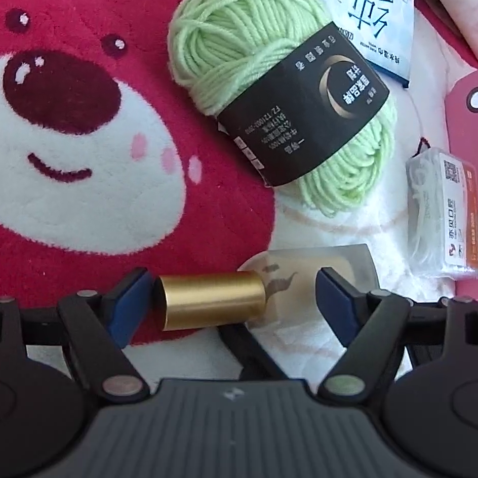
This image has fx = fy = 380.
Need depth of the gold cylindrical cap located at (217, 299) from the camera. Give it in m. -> 0.141
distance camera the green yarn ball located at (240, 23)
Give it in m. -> 0.139
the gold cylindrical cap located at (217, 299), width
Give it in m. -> 0.021
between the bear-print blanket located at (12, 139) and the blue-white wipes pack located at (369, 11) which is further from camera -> blue-white wipes pack
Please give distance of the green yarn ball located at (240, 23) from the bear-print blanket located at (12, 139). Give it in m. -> 0.104
